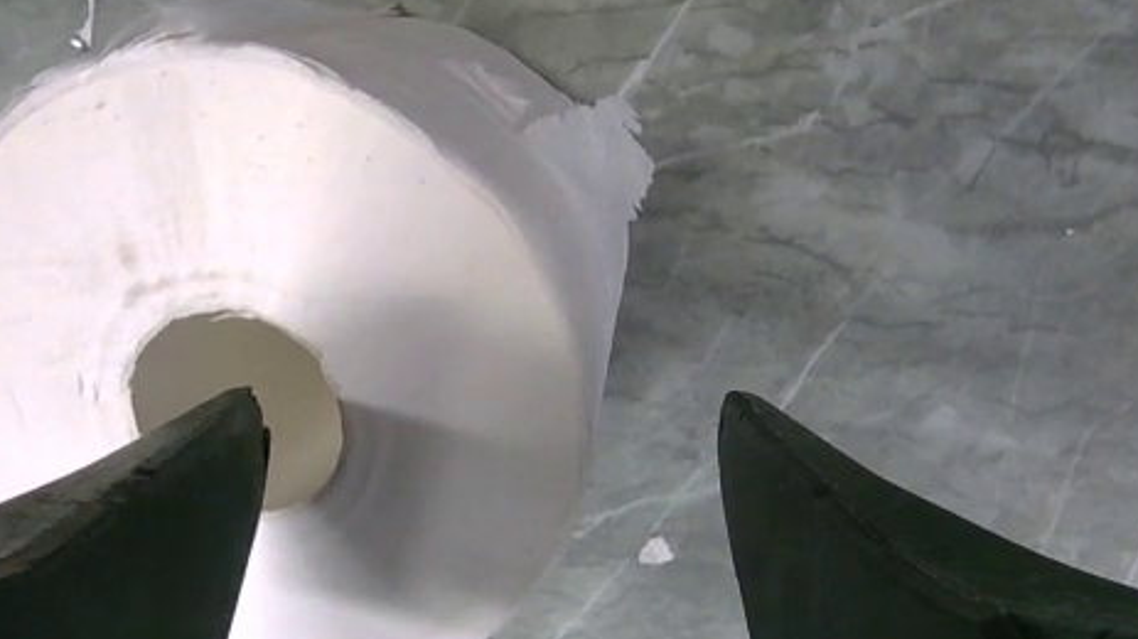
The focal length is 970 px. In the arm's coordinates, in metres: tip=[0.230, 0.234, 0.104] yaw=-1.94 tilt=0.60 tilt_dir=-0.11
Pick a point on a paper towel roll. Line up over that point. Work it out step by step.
Paper towel roll: at (347, 215)
Going straight down, the gripper lands at: (488, 417)
Gap right in the image ≈ -0.018 m
Gap up in the image ≈ 0.033 m
Image right, in the arm's axes = (cos(yaw), sin(yaw)) = (cos(-1.94), sin(-1.94)) = (-0.361, -0.933)
Image up, in the arm's axes = (-sin(yaw), cos(yaw)) = (0.933, -0.361)
Move = gap right · image right + gap up · image up = -0.018 · (-0.361, -0.933) + 0.033 · (0.933, -0.361) = (0.037, 0.005) m
New position = tip + move = (0.230, 0.234) + (0.037, 0.005) = (0.267, 0.239) m
Length of the move = √(0.037² + 0.005²) = 0.037 m
Lined up already (within 0.02 m)? 0.037 ≥ 0.02, so no
